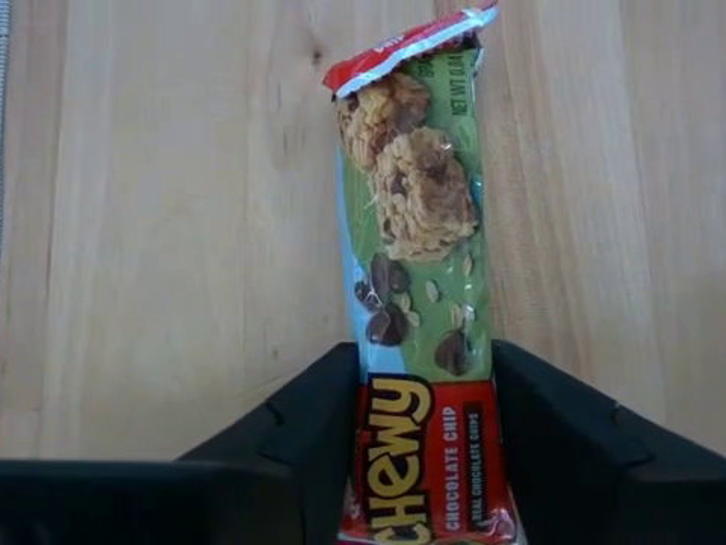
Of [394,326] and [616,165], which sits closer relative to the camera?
[394,326]

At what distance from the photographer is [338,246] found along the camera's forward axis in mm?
111

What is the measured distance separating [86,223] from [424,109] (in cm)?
8.1

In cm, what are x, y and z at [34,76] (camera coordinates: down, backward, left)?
(-4.8, -11.9, 8.1)

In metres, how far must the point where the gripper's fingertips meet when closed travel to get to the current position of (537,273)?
0.036

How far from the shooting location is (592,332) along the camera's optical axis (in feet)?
0.352

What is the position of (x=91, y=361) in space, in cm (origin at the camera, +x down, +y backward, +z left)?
(2.0, -10.8, 6.0)

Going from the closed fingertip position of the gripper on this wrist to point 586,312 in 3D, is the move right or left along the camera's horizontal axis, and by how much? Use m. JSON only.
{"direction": "right", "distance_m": 0.040}

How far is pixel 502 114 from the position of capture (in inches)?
4.55

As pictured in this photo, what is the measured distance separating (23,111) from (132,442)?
0.084 m

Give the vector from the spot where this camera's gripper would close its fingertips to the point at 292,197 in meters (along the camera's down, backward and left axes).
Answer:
(-0.037, -0.004, 0.026)

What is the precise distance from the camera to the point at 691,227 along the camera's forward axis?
0.364ft

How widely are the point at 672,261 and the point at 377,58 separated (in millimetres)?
79

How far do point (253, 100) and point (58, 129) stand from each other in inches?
1.87

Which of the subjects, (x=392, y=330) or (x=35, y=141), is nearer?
(x=392, y=330)

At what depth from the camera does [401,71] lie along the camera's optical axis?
9.8 cm

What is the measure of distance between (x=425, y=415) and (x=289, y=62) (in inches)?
3.44

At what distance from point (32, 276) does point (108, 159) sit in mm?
32

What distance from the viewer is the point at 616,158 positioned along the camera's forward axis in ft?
0.373

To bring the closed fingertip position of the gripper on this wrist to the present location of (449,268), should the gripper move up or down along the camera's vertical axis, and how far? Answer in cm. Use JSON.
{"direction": "up", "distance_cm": 2.1}

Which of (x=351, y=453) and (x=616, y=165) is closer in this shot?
(x=351, y=453)

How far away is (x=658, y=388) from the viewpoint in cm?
10.5

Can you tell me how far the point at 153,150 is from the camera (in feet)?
0.379

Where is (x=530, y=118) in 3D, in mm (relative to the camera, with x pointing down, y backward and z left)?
(-36, -115, -39)

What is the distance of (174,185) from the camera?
0.114m
